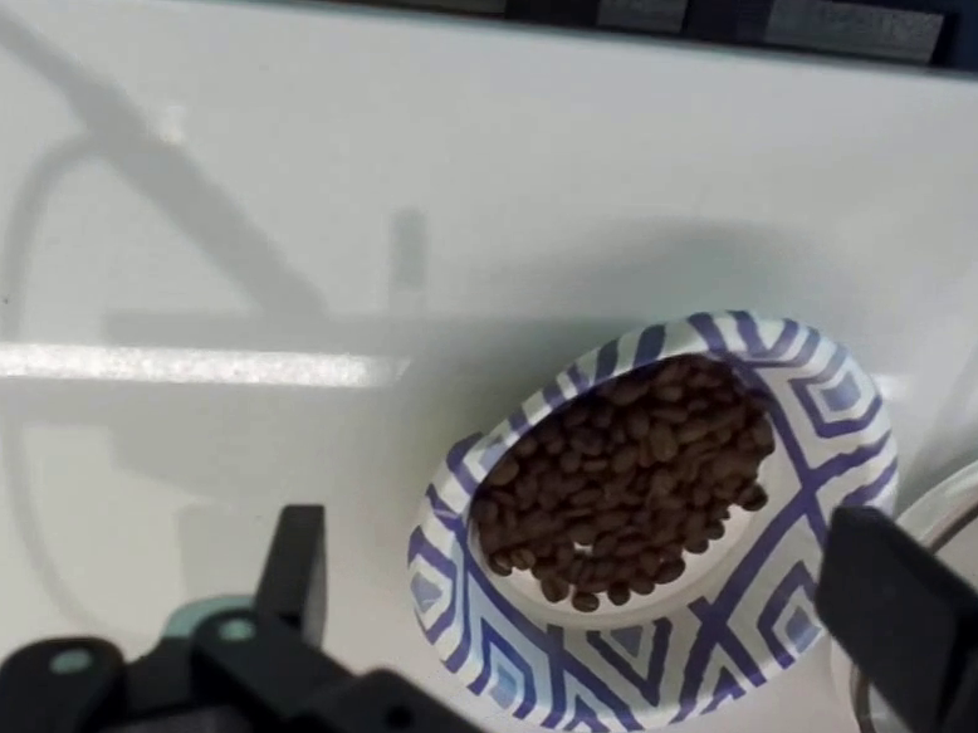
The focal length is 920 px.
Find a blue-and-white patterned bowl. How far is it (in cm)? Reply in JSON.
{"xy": [632, 673], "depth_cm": 31.7}
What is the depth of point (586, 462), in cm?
28.0
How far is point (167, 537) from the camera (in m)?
0.28
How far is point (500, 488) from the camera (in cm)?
28.6
